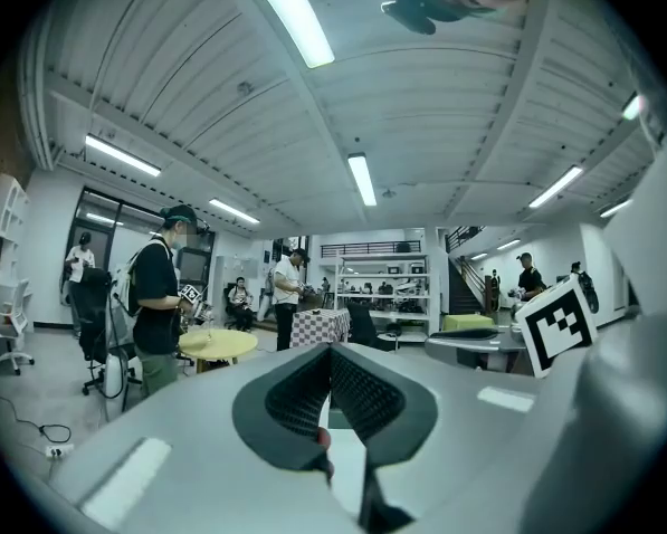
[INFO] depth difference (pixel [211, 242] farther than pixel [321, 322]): 2.14 m.
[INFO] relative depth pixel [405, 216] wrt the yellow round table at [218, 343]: 2.91 m.
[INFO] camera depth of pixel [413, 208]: 3.45 m.
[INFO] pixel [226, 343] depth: 1.02 m.
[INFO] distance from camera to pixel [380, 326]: 3.78 m.
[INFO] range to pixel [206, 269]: 4.15 m.
